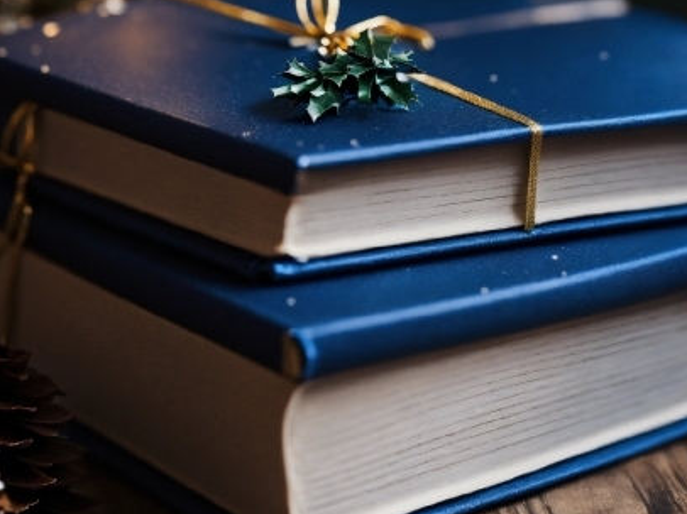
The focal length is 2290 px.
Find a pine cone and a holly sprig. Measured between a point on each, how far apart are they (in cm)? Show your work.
Pine cone: pixel (21, 433), depth: about 58.3 cm
Holly sprig: pixel (351, 76), depth: about 60.9 cm
Offset across the image: about 12.4 cm
Depth offset = 60.9 - 58.3 = 2.6 cm
Distance = sqrt(offset across the image^2 + depth offset^2) = sqrt(12.4^2 + 2.6^2) = 12.7 cm
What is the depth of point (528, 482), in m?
0.60
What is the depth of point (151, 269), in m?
0.59
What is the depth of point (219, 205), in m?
0.59
